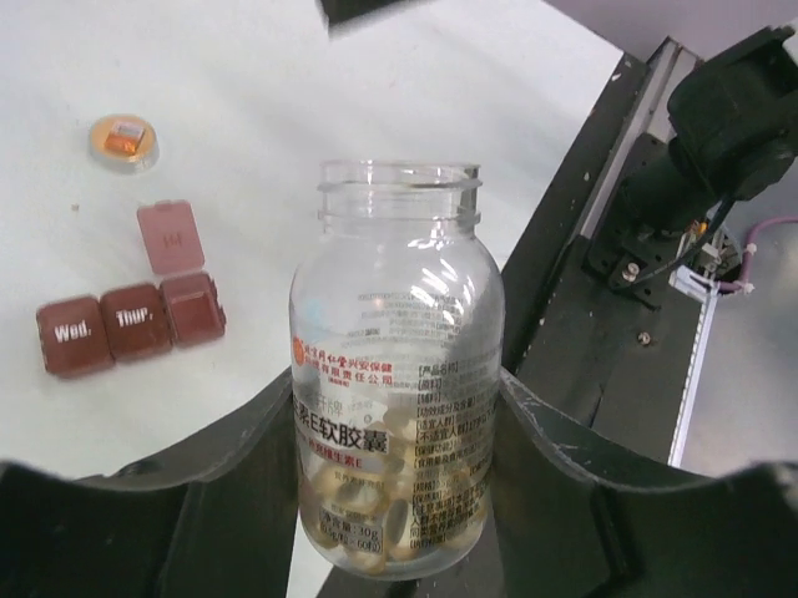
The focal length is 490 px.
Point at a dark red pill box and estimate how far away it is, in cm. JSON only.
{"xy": [131, 327], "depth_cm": 25.3}
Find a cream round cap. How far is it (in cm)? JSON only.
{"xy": [124, 140], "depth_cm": 31.2}
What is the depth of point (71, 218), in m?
0.29
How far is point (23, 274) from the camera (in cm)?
27.1
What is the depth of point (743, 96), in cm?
30.8
